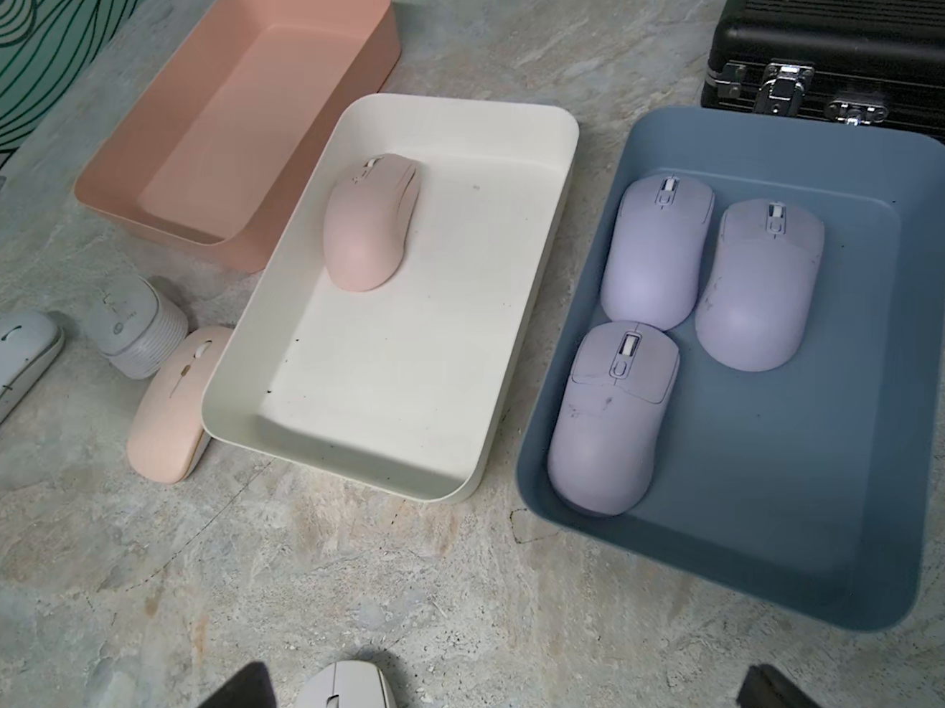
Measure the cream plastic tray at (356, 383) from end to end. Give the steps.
Actual size ≈ 27.2 cm
Edges: (332, 471), (446, 99)
Size in the image = √((446 − 332)² + (471 − 99)²) = 389 px
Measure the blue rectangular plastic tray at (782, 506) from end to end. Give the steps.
Actual size ≈ 27.1 cm
Edges: (711, 580), (765, 115)
Size in the image = √((765 − 711)² + (580 − 115)²) = 468 px
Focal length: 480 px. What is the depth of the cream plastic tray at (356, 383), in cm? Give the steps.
Distance from the camera = focal length × actual size / size in the image = 480 × 27.2 / 389 = 33.6 cm
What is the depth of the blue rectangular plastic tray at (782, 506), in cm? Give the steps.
Distance from the camera = focal length × actual size / size in the image = 480 × 27.1 / 468 = 27.8 cm
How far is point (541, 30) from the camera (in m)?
0.43
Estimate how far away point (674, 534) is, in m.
0.27
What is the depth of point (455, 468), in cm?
30.7
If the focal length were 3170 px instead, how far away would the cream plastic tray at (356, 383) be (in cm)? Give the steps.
Distance from the camera = focal length × actual size / size in the image = 3170 × 27.2 / 389 = 221.7 cm
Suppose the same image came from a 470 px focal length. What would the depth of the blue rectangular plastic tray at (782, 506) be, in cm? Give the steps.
Distance from the camera = focal length × actual size / size in the image = 470 × 27.1 / 468 = 27.2 cm
